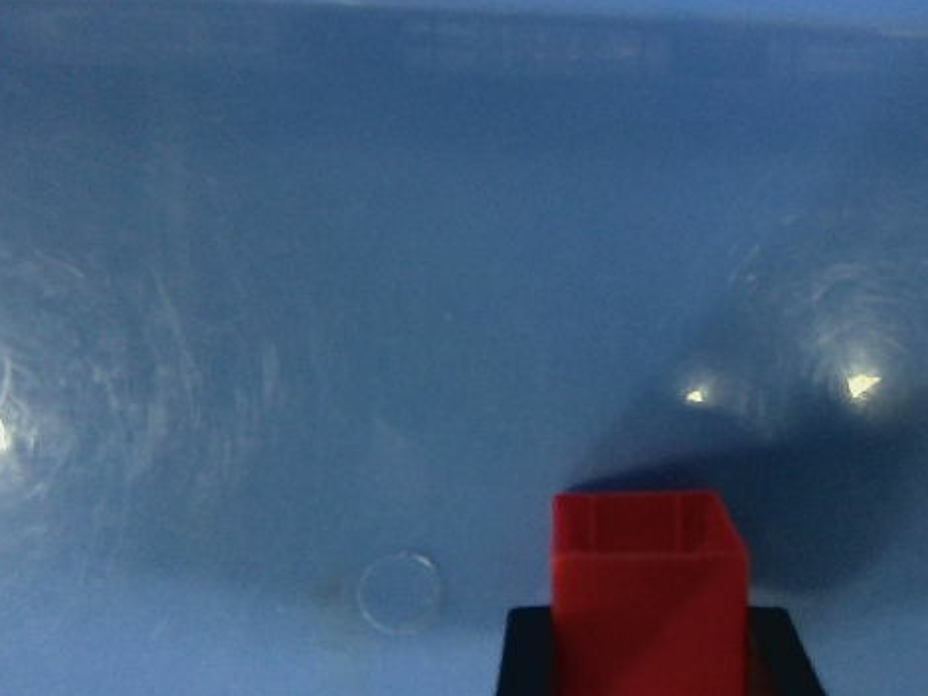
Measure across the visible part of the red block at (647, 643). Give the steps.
Physical size ≈ 3.0 cm
Edge pixels: (556, 643), (744, 643)
Size in the image = 744 − 556 = 188 px
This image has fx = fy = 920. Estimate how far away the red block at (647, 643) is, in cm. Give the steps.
Depth = focal length × physical size ÷ size in the image = 920 × 3.0 ÷ 188 = 14.7 cm
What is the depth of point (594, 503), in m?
0.167
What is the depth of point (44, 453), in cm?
17.0
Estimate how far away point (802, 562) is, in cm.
18.0
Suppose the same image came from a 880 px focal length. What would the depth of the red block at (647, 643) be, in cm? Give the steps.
Depth = focal length × physical size ÷ size in the image = 880 × 3.0 ÷ 188 = 14.0 cm
